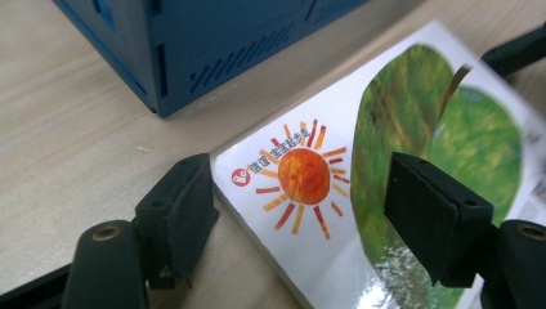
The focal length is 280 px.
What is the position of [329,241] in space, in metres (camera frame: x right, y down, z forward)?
(0.022, 0.034, 0.110)

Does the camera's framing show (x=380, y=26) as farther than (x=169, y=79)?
Yes

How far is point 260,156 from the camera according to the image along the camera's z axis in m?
0.116

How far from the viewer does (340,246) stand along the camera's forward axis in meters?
0.110

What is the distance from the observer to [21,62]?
108 mm

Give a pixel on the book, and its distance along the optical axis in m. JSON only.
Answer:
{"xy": [335, 193], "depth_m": 0.118}

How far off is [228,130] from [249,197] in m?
0.032

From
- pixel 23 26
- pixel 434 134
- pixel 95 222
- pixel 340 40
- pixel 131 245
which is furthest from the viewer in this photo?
pixel 340 40

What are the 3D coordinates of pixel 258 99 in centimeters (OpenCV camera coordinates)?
(-0.7, -2.6, 13.4)

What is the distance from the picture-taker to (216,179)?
0.105 meters

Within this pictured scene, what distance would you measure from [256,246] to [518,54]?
0.650 feet

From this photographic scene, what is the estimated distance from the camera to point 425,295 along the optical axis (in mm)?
97

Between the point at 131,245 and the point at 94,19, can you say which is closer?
the point at 131,245

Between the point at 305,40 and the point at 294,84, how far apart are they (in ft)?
0.113

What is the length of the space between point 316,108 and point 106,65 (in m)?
0.094

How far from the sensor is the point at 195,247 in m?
0.076

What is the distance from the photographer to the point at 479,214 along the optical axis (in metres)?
0.062

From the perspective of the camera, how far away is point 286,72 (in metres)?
0.146
